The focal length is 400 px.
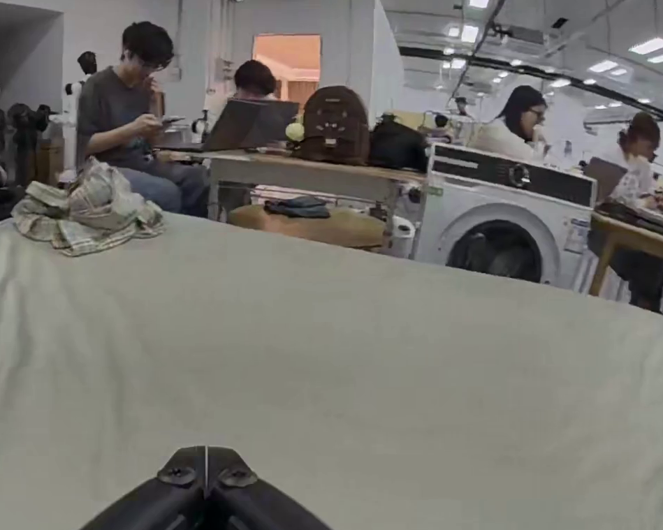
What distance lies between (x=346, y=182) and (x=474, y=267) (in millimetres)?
528

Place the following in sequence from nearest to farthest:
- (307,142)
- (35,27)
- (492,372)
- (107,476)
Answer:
(107,476), (492,372), (307,142), (35,27)

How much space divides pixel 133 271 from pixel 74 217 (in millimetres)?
243

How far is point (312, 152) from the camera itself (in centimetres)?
130.9

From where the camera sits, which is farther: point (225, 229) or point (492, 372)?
point (225, 229)

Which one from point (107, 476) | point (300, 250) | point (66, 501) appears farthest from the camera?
point (300, 250)

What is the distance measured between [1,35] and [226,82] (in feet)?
11.554

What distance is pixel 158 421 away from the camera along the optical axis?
0.316 m

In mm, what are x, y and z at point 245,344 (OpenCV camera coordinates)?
(-103, 98, 473)

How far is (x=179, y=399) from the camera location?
1.156 feet

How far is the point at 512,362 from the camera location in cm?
53.8

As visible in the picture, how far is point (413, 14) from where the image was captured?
21.571 ft

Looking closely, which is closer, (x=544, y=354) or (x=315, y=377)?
(x=315, y=377)

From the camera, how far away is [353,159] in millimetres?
1309

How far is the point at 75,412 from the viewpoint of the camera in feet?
0.967

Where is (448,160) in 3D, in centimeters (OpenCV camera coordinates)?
(39.0, -33.0, 125.5)

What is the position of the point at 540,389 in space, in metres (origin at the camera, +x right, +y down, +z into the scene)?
(0.287, 0.154, 0.479)

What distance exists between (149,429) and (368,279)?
0.540 m

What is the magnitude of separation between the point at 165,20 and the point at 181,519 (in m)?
6.822

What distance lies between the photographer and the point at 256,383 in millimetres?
404

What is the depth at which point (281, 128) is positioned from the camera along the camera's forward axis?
1.612 meters

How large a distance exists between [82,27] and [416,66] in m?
5.740

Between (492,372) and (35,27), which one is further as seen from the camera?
(35,27)
